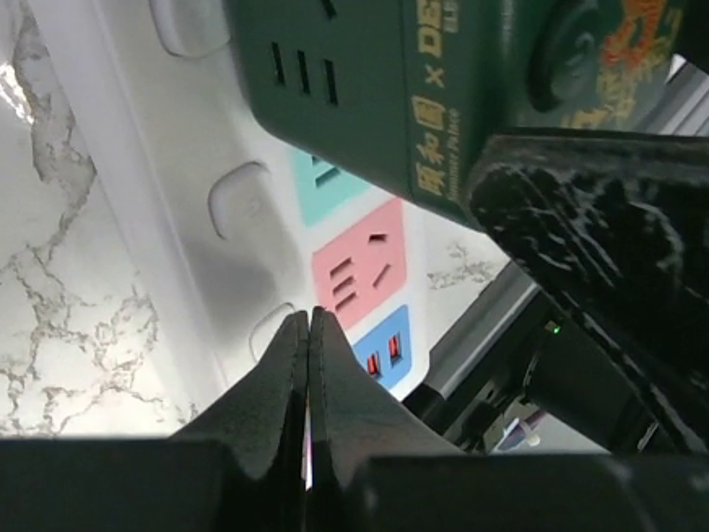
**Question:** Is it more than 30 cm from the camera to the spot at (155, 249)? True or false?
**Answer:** false

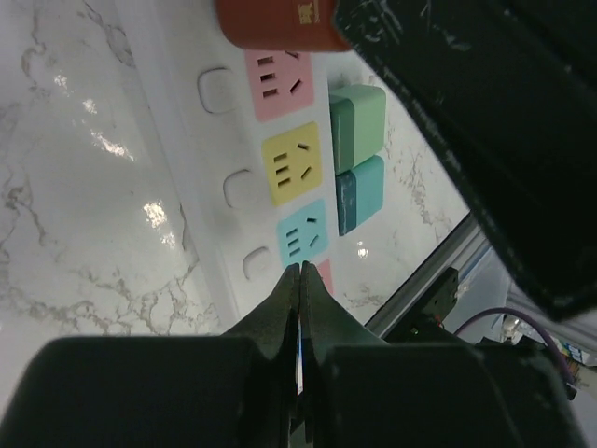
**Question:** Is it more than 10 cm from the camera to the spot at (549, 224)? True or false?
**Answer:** false

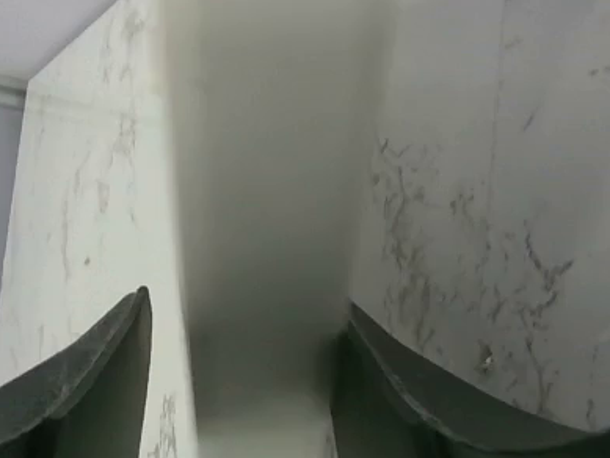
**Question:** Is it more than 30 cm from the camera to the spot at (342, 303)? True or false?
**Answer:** false

